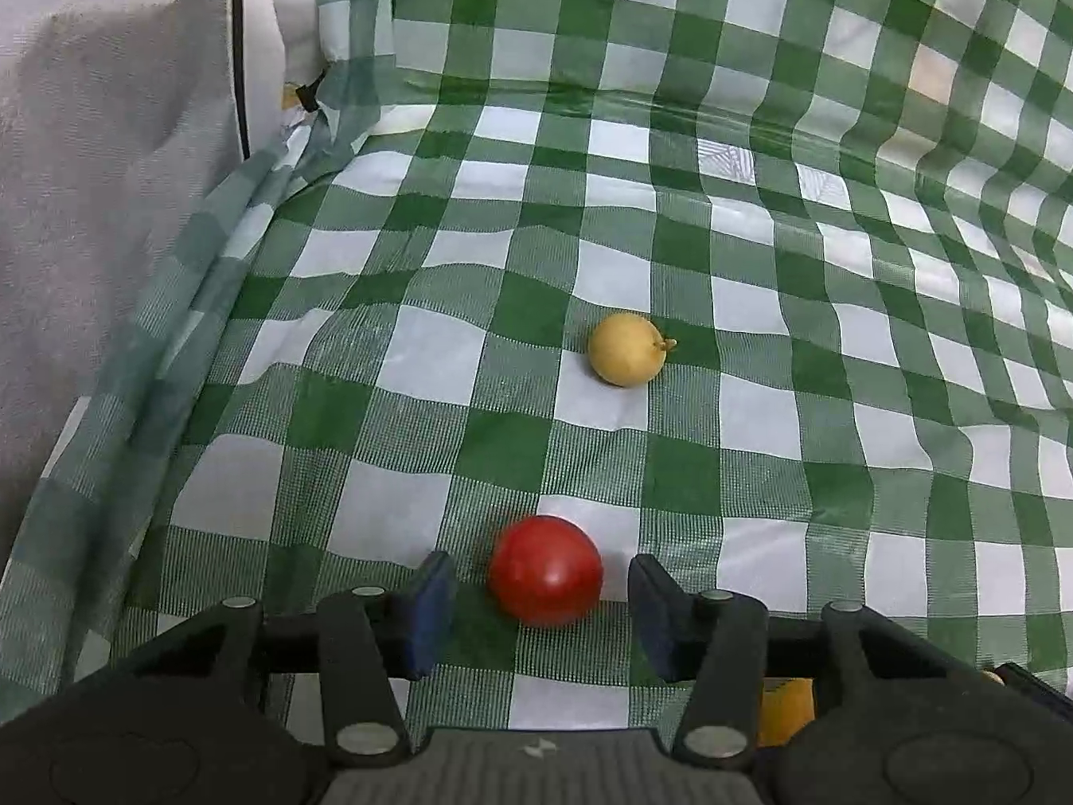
If the picture loses rows of pixels from its bottom, does the small yellow fruit seen at x=626, y=349 outlast the red round fruit seen at x=546, y=569?
=> yes
With scissors working down from the picture's top, which of the small yellow fruit seen at x=626, y=349 or the red round fruit seen at x=546, y=569 do they reach first?
=> the small yellow fruit
